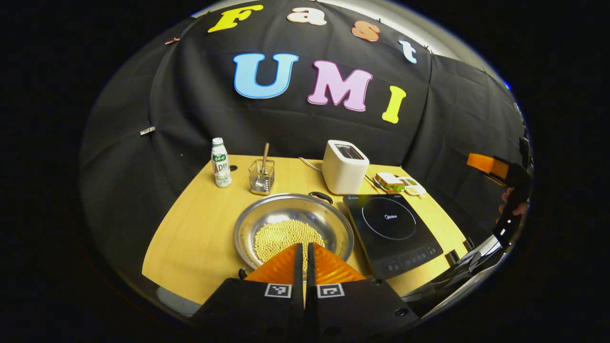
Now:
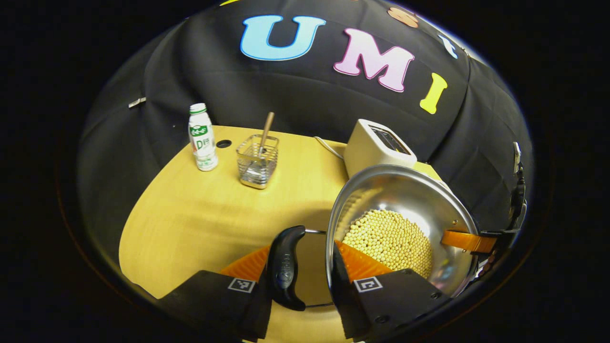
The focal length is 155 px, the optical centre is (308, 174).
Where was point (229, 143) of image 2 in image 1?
[236, 167]
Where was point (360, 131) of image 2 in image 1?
[329, 149]
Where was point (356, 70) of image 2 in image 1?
[325, 99]
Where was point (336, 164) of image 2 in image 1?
[316, 175]
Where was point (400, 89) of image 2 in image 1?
[362, 108]
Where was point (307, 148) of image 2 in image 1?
[294, 166]
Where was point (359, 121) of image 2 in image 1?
[328, 142]
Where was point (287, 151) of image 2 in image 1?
[280, 169]
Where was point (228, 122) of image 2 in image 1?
[232, 151]
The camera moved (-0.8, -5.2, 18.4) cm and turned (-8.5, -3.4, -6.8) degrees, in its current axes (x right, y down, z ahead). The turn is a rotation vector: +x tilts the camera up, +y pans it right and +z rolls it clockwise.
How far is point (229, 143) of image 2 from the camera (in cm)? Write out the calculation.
Same point in image 1: (236, 167)
Lens distortion: too large to triangulate
Depth by eye ≈ 47.3 cm
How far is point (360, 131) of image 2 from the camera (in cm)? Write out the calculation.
Same point in image 1: (329, 149)
Lens distortion: too large to triangulate
Depth by eye ≈ 41.1 cm
